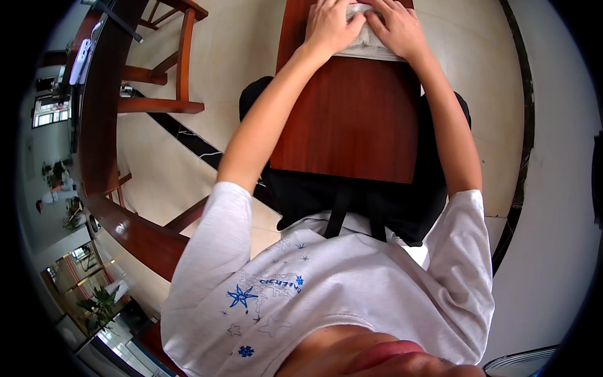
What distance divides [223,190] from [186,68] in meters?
0.870

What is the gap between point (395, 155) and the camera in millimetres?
335

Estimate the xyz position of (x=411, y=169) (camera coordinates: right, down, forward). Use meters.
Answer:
(0.188, -0.020, 0.336)

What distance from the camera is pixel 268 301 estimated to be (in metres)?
0.199

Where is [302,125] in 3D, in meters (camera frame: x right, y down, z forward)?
(-0.019, -0.105, 0.361)

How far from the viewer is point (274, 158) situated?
0.382 metres

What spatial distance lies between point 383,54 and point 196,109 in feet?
3.042

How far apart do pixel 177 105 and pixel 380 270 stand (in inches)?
39.83

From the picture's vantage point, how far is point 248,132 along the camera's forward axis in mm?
278

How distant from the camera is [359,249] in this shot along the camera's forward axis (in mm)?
352

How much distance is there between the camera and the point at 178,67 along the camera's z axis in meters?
0.666

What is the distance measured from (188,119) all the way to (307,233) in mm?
975

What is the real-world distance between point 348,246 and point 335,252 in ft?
0.126

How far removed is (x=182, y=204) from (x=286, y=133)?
3.530 ft

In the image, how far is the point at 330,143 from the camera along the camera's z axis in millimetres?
355

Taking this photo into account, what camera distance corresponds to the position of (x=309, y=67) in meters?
0.277

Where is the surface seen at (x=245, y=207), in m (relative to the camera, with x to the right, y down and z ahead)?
(-0.100, 0.039, 0.271)

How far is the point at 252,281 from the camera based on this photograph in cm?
22.3
